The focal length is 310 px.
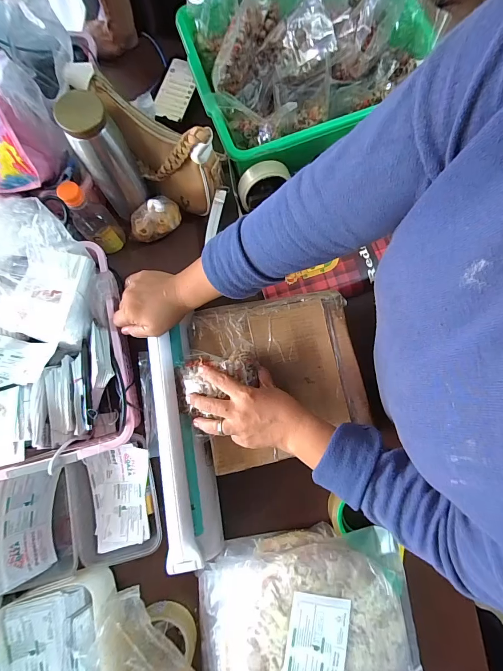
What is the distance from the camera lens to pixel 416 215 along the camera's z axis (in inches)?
9.03

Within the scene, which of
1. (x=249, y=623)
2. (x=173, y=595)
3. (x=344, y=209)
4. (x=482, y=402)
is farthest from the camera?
(x=173, y=595)

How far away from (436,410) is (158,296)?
1.118 feet

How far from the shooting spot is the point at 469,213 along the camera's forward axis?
0.19m

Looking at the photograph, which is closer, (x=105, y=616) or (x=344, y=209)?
(x=344, y=209)

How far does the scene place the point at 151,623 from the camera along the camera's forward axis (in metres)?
0.43

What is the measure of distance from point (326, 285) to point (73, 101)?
1.442 feet

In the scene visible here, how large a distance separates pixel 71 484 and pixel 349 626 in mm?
430

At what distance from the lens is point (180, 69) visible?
25.67 inches

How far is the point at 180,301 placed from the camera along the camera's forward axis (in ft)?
1.37

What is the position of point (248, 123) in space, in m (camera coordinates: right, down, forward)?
(-0.004, -0.338, 0.506)

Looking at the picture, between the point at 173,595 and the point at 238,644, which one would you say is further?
the point at 173,595

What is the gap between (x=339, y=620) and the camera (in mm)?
369

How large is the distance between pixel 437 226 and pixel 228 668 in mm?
553

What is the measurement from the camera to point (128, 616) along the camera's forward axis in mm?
431

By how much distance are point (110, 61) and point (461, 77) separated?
2.547 feet

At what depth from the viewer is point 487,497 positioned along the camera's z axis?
0.641 feet

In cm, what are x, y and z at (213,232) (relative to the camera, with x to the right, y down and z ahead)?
(-6.9, -18.8, 57.9)

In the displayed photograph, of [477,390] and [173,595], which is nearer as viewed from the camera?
[477,390]

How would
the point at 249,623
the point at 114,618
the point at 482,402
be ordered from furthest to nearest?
1. the point at 114,618
2. the point at 249,623
3. the point at 482,402

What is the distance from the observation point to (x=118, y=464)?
19.25 inches

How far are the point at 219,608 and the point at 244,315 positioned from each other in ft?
1.33

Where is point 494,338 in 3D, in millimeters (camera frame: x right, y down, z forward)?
(153, 2, 191)
